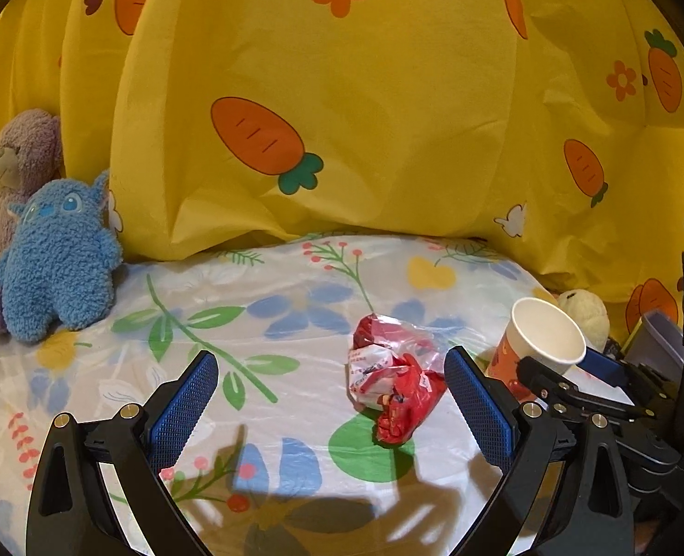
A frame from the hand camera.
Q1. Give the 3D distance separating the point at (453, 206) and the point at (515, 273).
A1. 13.6 centimeters

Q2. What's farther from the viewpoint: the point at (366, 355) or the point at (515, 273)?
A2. the point at (515, 273)

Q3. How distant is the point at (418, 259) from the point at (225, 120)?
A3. 29.2 centimeters

